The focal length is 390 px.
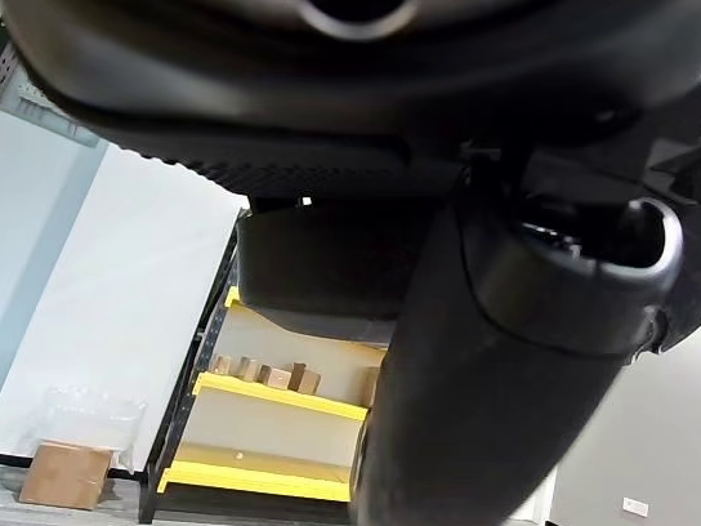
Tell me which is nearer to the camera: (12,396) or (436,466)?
(436,466)

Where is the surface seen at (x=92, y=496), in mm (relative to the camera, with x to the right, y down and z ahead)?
(-857, 777, 1332)

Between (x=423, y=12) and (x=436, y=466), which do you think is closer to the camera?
(x=423, y=12)

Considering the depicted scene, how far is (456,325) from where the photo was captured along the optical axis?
0.08 m

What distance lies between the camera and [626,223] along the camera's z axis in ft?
0.23

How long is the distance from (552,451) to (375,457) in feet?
0.14

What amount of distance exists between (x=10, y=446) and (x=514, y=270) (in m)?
2.10

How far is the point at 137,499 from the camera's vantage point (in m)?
1.47

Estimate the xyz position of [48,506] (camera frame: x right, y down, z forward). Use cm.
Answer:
(-96.0, 77.3, 127.5)

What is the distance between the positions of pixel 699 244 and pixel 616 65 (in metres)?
0.20

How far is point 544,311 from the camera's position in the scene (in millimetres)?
67

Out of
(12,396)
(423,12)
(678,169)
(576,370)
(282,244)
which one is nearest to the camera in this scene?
(423,12)

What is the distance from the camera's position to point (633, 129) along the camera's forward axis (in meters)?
0.06

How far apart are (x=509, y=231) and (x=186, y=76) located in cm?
5.5

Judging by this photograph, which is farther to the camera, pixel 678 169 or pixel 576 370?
pixel 678 169

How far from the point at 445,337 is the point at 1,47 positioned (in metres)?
0.76

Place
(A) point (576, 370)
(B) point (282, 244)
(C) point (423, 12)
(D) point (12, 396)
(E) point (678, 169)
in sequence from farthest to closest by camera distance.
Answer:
(D) point (12, 396), (E) point (678, 169), (B) point (282, 244), (A) point (576, 370), (C) point (423, 12)

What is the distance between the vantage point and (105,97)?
0.06 metres

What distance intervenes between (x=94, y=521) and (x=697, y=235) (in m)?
1.66

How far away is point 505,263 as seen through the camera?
6.7 centimetres

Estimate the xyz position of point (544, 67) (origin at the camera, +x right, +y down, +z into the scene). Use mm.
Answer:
(26, -27, 52)

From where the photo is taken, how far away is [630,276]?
64mm

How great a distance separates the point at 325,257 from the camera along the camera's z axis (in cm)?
11.2
